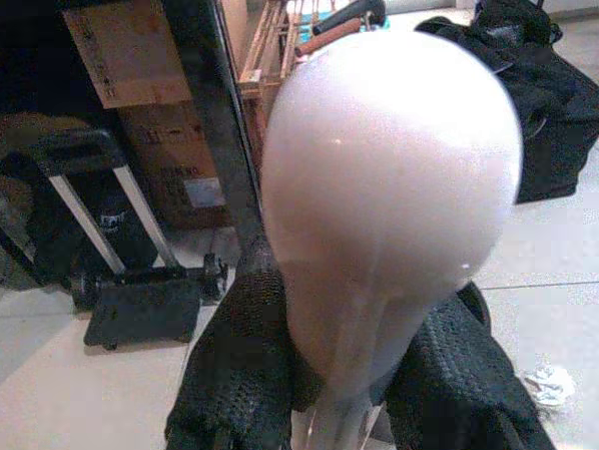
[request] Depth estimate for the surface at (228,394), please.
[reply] ~55 millimetres
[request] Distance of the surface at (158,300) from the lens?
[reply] ~837 millimetres
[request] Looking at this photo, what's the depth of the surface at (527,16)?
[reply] ~1038 millimetres
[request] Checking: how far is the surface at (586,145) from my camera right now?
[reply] ~854 millimetres
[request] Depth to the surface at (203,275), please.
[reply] ~849 millimetres
